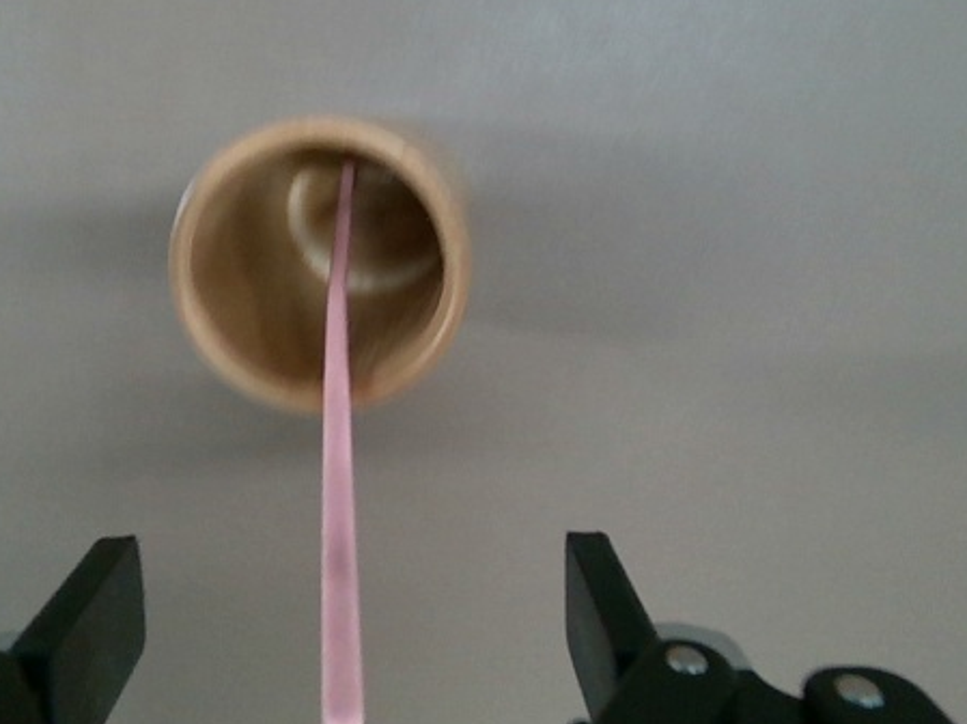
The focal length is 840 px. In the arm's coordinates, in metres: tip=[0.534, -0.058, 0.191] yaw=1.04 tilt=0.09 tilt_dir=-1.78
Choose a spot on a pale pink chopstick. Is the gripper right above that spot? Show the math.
Pale pink chopstick: at (343, 666)
Where the gripper would land: (418, 331)
Offset right in the image ≈ -0.004 m
Offset up in the image ≈ -0.025 m
Image right, in the arm's axes = (cos(yaw), sin(yaw)) = (cos(1.04), sin(1.04)) = (0.506, 0.862)
Image up, in the arm's axes = (-sin(yaw), cos(yaw)) = (-0.862, 0.506)
Move = offset right · image right + offset up · image up = -0.004 · (0.506, 0.862) + (-0.025) · (-0.862, 0.506) = (0.020, -0.016) m
Target = tip + move = (0.534, -0.058) + (0.020, -0.016) = (0.554, -0.074) m
Distance to move = √(0.020² + (-0.016)²) = 0.026 m
Lined up (within 0.02 m)? 0.026 ≥ 0.02, so no
